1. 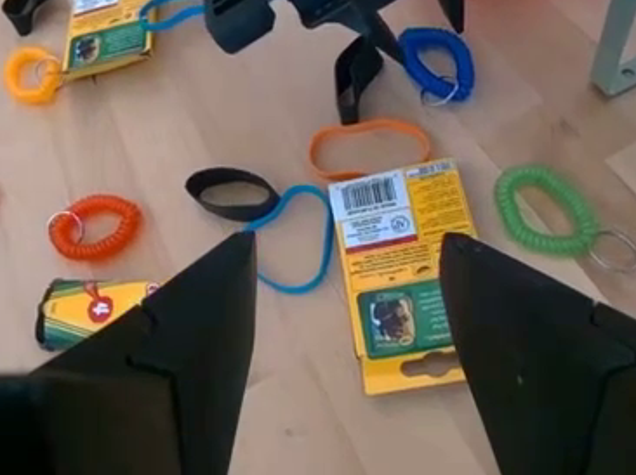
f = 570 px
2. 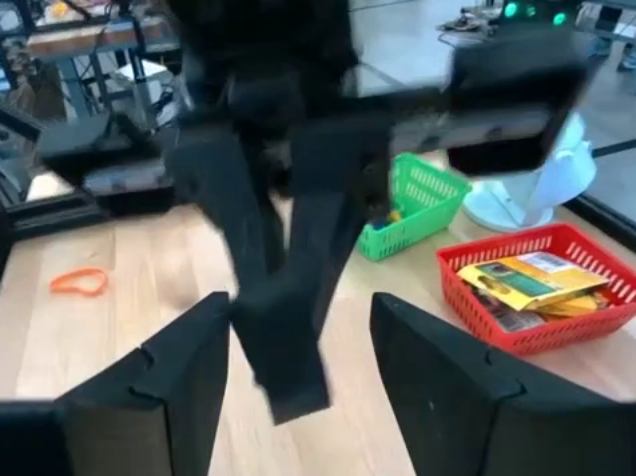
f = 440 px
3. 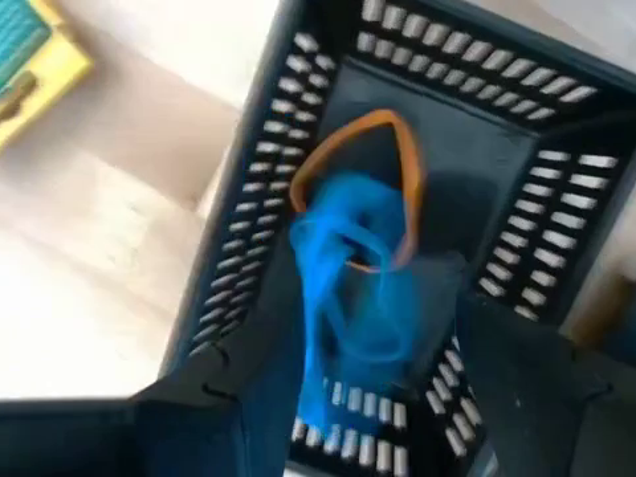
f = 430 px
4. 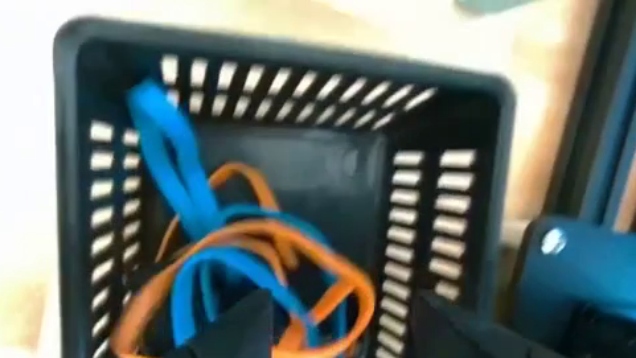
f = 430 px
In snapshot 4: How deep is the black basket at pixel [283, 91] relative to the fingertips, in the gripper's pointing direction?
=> 1.3 inches
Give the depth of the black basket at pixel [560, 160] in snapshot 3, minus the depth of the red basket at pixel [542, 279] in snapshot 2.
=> -9.1 inches
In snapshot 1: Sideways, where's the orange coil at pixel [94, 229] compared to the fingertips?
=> 5.6 inches to the left
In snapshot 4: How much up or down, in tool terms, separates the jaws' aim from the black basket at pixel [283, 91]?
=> 2.0 inches up
